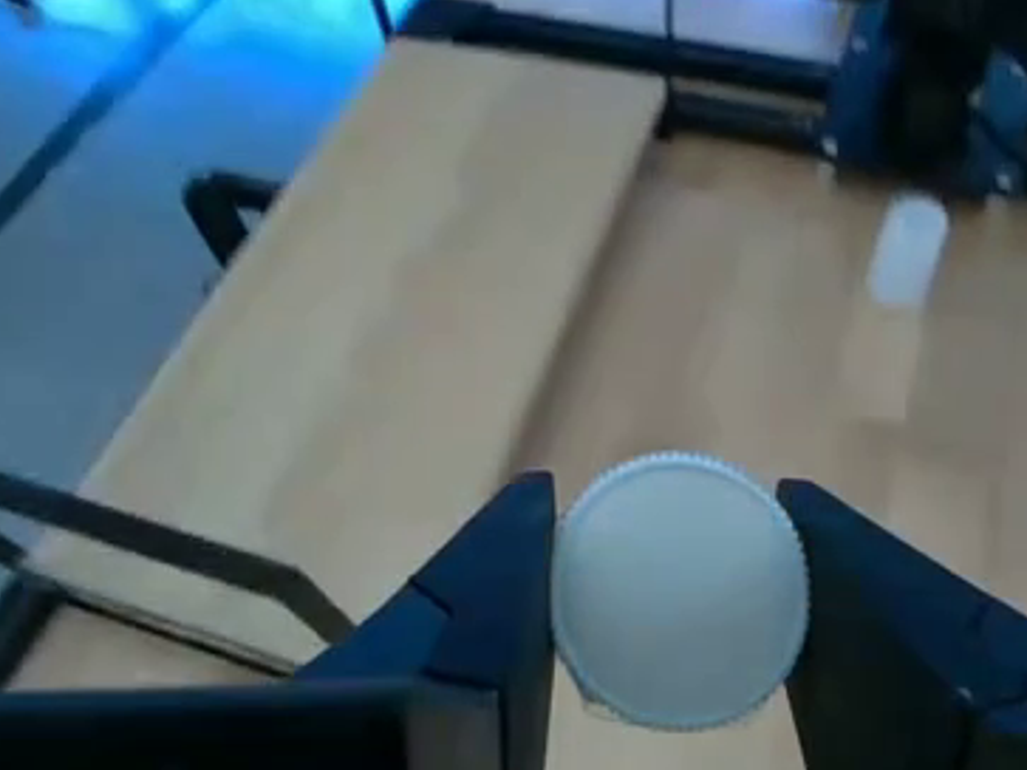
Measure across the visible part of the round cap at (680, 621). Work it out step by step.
Physical size ~ 2.7 cm
Opposite edges: (680, 454), (680, 728)
Size in the image = 728 - 454 = 274 px
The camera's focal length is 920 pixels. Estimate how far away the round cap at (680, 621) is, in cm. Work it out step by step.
Distance = focal length * physical size / size in the image = 920 * 2.7 / 274 = 9.1 cm
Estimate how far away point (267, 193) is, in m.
0.571
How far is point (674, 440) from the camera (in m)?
0.492
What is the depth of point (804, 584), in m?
0.088
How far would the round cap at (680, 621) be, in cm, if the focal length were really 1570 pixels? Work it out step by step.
Distance = focal length * physical size / size in the image = 1570 * 2.7 / 274 = 15.5 cm
